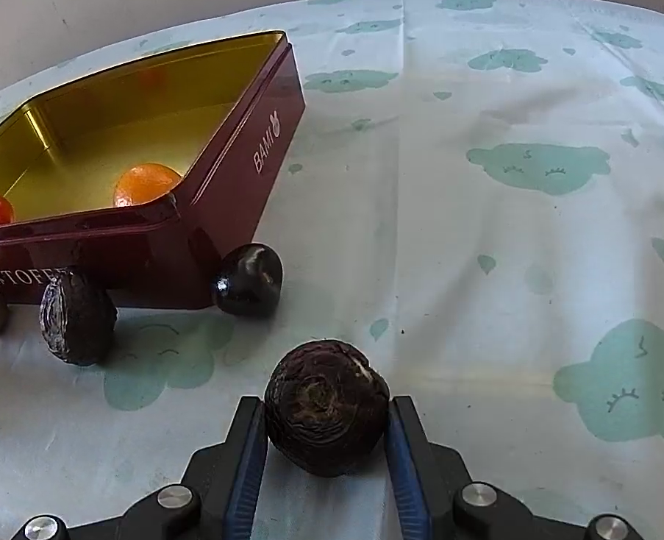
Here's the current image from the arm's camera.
[INFO] the spot at pixel (537,168) depth beyond the spot at pixel (501,507) (millimetres): 129
[INFO] nearer the camera, the spot at pixel (278,76) or the spot at pixel (600,7): spot at pixel (278,76)
[INFO] d(the spot at pixel (501,507), the spot at pixel (291,425)) (millimetres): 57
[INFO] distance between the spot at pixel (537,168) and the spot at pixel (600,7) (millimetres): 387
[INFO] camera depth of the spot at pixel (262,537) (millimetres): 108
[INFO] less depth (the spot at pixel (198,504) vs the spot at pixel (291,425)): spot at pixel (198,504)
